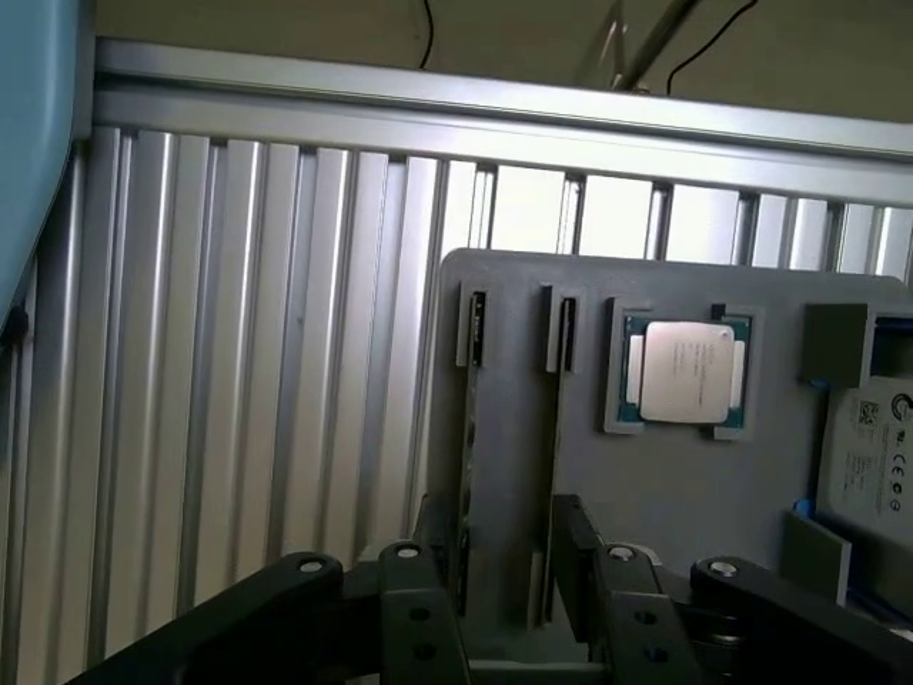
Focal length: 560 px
For this image, determine the depth of the square silver processor at (686, 371). Use mm.
Answer: About 234mm.
What width must the gripper clear to close on the square silver processor at (686, 371) (mm)?
Answer: About 39mm, judging by the image.
